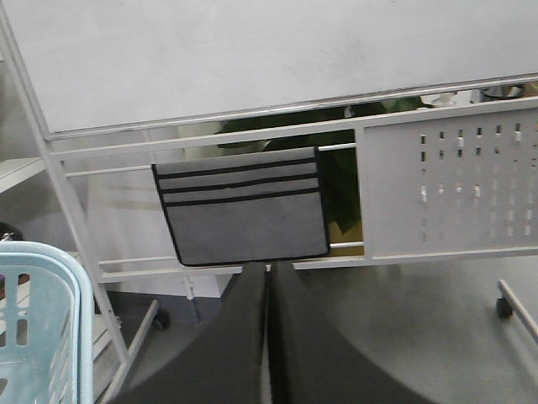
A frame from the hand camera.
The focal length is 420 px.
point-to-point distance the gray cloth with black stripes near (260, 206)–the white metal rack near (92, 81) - 18.5 inches
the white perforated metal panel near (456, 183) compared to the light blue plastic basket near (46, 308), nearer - the light blue plastic basket
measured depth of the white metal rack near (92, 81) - 36.5 inches
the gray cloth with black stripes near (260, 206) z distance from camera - 39.3 inches
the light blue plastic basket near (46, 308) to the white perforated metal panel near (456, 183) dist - 34.2 inches
